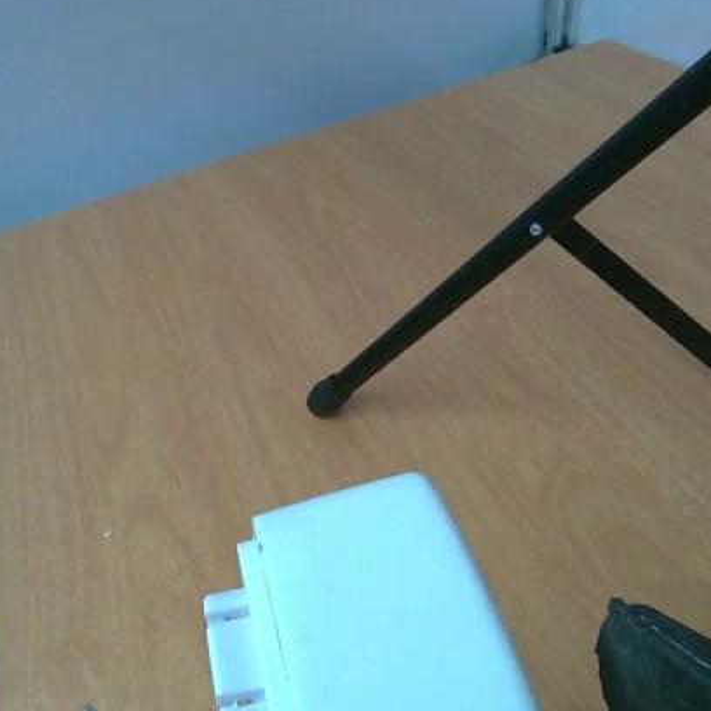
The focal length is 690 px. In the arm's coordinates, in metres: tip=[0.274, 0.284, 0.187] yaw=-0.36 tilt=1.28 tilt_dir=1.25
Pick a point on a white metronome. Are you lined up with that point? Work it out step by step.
White metronome: at (380, 675)
Spot straight below the gripper: (292, 643)
Gap right in the image ≈ 0.012 m
Gap up in the image ≈ -0.014 m
Image right, in the arm's axes = (cos(yaw), sin(yaw)) = (cos(-0.36), sin(-0.36)) = (0.936, -0.352)
Image up, in the arm's axes = (-sin(yaw), cos(yaw)) = (0.352, 0.936)
Move = gap right · image right + gap up · image up = 0.012 · (0.936, -0.352) + (-0.014) · (0.352, 0.936) = (0.006, -0.017) m
Goal = tip + move = (0.274, 0.284) + (0.006, -0.017) = (0.280, 0.267) m
Distance to move = √(0.006² + (-0.017)²) = 0.018 m
Lined up (within 0.02 m)? 0.018 < 0.02, so yes
